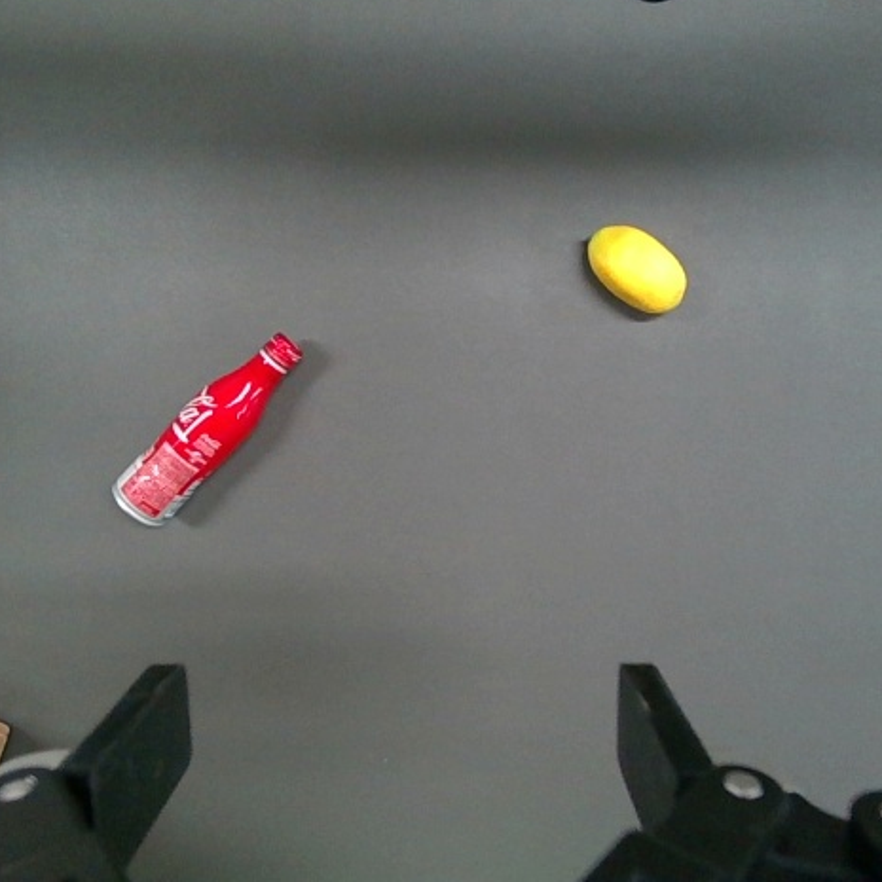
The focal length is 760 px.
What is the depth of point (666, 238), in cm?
57.9
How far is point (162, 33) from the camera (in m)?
0.559
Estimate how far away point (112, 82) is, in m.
0.564
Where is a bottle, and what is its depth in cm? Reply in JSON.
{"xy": [205, 433], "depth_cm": 54.8}
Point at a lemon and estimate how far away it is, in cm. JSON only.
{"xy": [636, 270], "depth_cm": 53.8}
